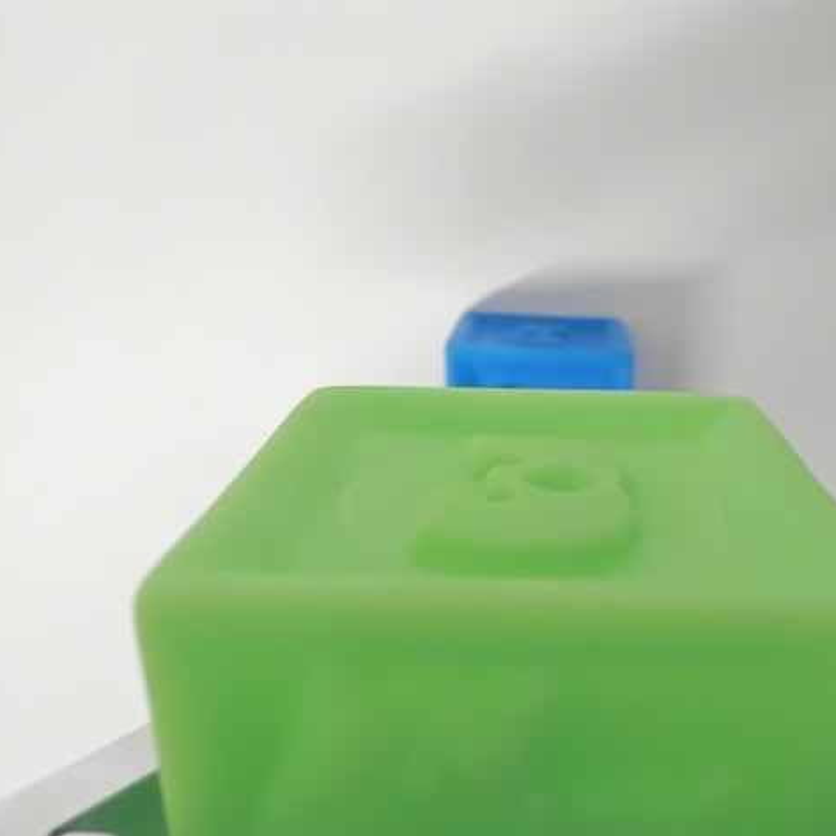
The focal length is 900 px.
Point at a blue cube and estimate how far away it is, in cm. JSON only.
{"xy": [496, 349], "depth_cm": 25.3}
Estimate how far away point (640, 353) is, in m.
0.303
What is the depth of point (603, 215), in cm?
29.0
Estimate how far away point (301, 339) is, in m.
0.303
